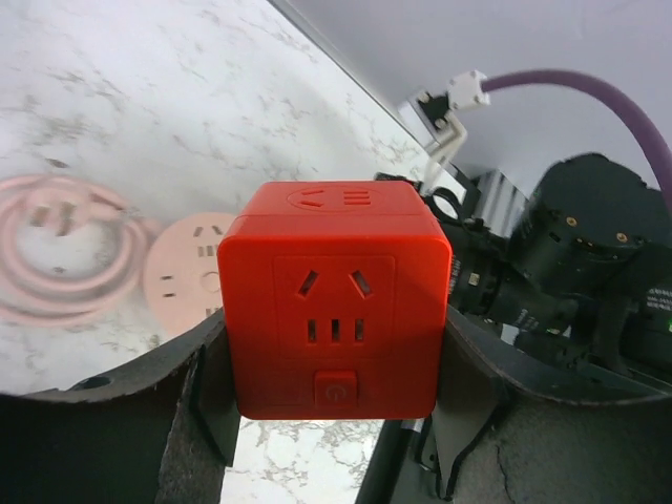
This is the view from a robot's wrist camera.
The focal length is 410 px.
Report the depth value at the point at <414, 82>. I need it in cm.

About 52.9 cm

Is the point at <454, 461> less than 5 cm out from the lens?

No

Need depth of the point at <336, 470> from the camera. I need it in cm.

About 37.1 cm

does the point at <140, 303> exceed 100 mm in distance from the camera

Yes

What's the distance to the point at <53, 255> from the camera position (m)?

About 0.289 m

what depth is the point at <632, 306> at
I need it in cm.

About 22.4 cm

